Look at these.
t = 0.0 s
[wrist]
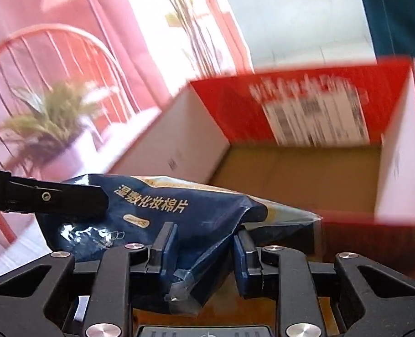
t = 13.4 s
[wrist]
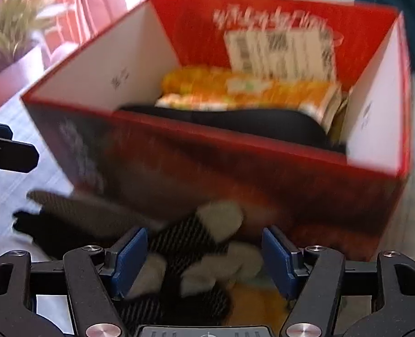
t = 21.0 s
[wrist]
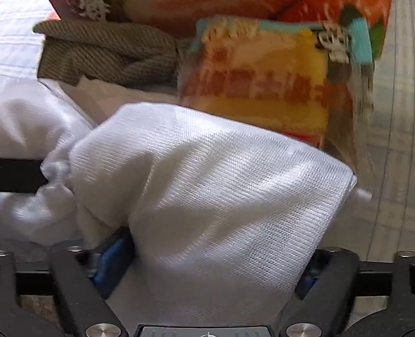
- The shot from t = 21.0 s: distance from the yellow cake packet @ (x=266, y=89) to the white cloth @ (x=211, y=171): 7.7 cm.
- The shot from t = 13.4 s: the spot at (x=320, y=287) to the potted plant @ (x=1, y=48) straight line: 63.9 cm.
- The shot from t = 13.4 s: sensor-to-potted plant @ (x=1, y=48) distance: 50.9 cm.
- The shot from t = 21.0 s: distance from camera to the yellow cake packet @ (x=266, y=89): 17.0 cm.
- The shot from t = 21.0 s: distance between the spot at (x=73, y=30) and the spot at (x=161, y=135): 19.9 cm.
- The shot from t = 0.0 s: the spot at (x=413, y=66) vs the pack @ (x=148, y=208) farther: The spot at (x=413, y=66).
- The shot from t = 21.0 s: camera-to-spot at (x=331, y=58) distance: 16.8 cm.
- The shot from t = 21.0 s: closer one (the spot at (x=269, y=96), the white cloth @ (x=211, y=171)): The white cloth @ (x=211, y=171).
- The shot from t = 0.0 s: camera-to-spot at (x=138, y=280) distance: 9.1 cm.
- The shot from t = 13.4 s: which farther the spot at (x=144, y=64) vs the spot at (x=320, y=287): The spot at (x=144, y=64).
